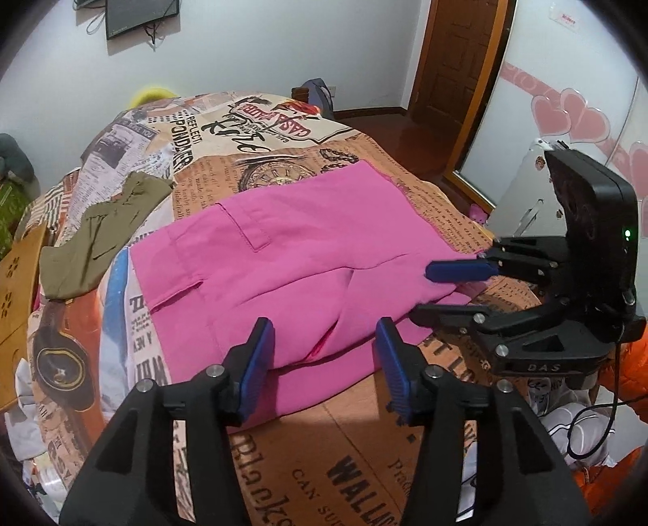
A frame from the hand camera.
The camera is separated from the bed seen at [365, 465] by 0.093 m.
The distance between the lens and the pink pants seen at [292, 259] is 0.176 m.
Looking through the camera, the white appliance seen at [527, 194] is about 0.700 m away.
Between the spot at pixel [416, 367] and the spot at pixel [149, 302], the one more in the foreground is the spot at pixel [416, 367].
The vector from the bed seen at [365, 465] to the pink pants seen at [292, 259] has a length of 0.141 m.
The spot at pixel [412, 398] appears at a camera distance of 0.065 m.
